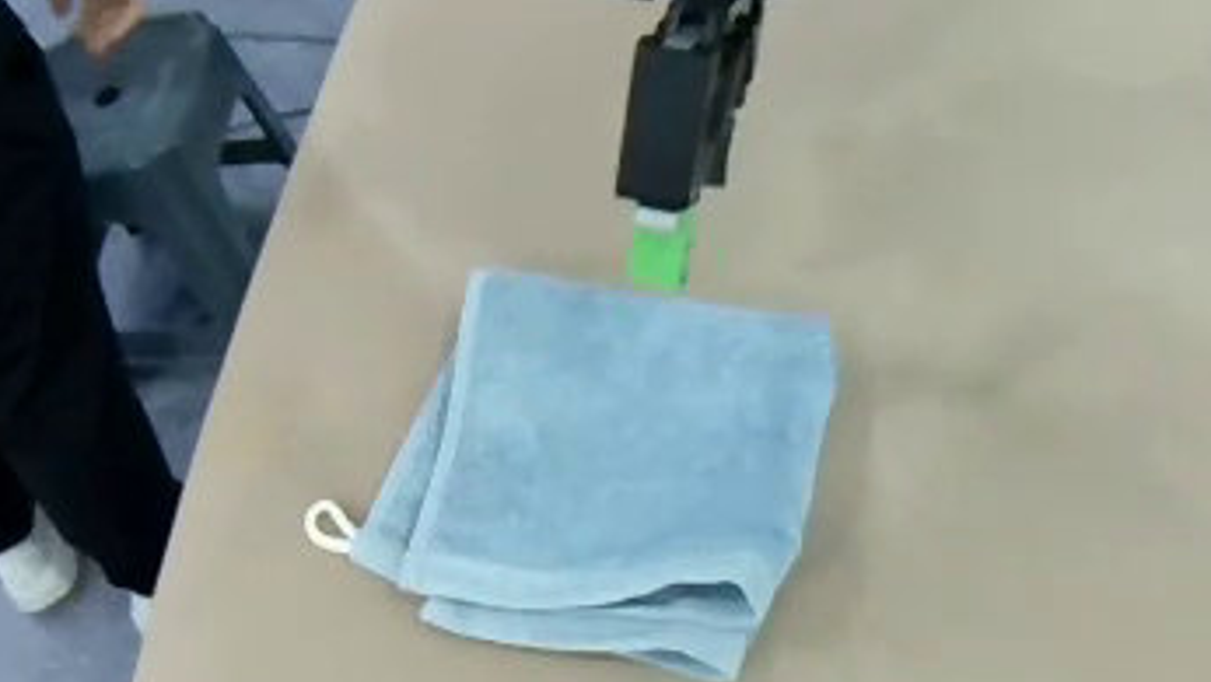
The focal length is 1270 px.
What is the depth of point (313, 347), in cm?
61.3
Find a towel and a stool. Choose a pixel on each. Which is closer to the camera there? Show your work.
Towel: pixel (603, 473), depth ≈ 57.6 cm
Stool: pixel (180, 106), depth ≈ 131.9 cm
Comparison: 57.6 < 131.9
Answer: towel
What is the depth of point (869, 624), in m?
0.549
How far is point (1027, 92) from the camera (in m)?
0.689
